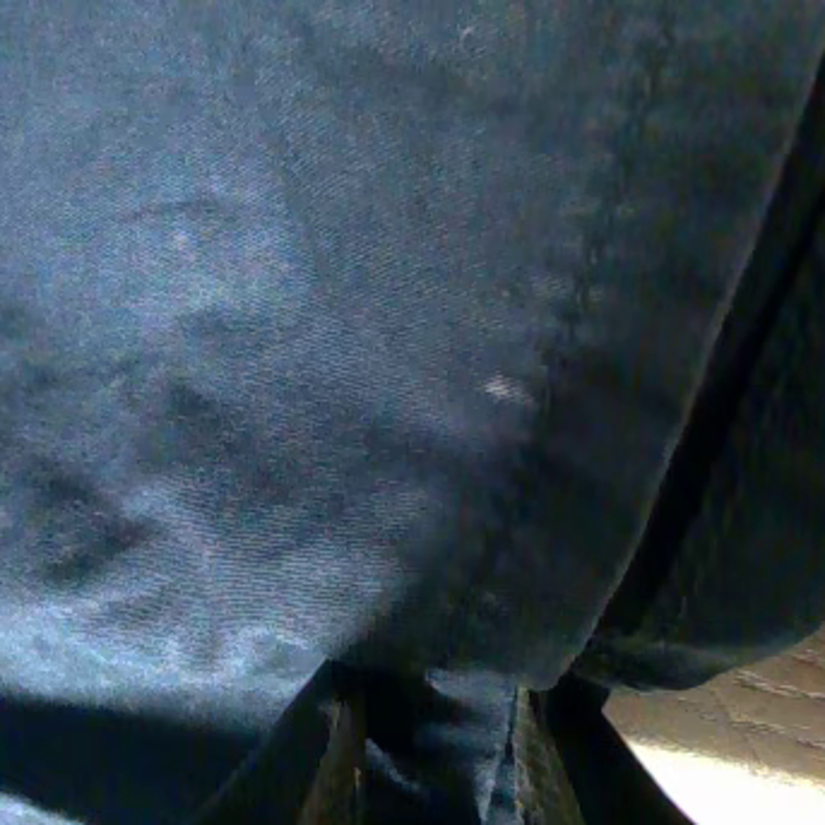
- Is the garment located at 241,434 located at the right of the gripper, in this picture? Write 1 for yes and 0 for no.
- 0
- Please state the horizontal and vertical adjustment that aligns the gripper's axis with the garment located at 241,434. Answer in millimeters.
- 27 mm left and 26 mm up
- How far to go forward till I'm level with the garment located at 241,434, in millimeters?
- 24 mm
